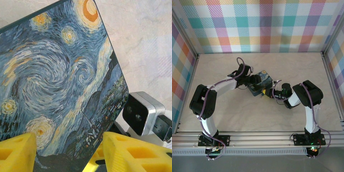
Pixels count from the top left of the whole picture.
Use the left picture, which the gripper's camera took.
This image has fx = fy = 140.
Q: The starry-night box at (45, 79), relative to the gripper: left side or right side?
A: left
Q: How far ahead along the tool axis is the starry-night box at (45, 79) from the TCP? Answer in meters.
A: 0.021
